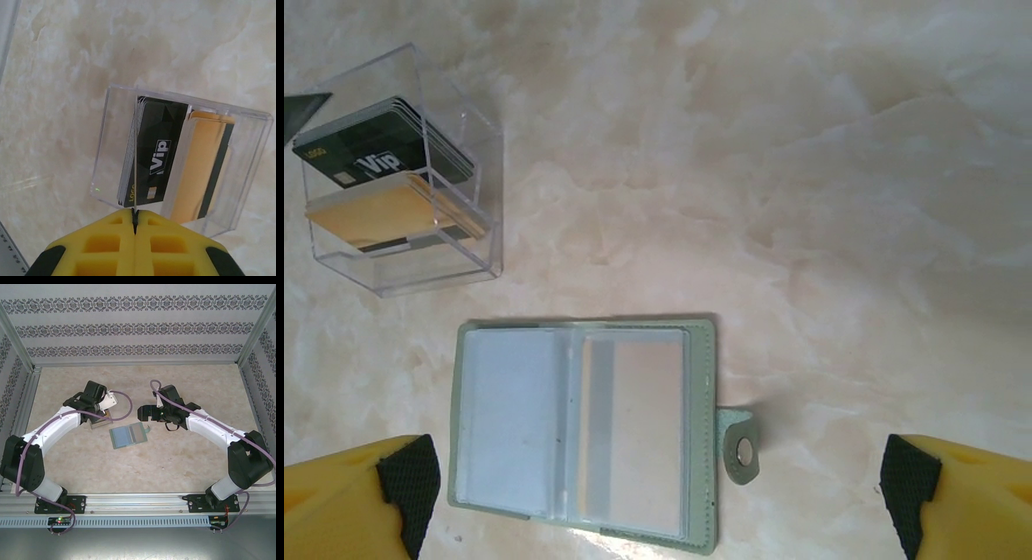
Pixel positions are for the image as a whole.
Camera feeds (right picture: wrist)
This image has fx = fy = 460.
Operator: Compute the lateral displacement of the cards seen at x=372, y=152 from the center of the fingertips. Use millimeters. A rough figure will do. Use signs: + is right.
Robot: -159
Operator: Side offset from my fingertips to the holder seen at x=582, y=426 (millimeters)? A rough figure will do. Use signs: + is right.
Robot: -38
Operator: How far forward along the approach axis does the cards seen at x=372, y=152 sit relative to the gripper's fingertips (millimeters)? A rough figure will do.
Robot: 193
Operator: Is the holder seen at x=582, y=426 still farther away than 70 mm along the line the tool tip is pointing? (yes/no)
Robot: Yes.
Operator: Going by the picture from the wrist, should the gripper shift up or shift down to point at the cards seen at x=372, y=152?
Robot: up
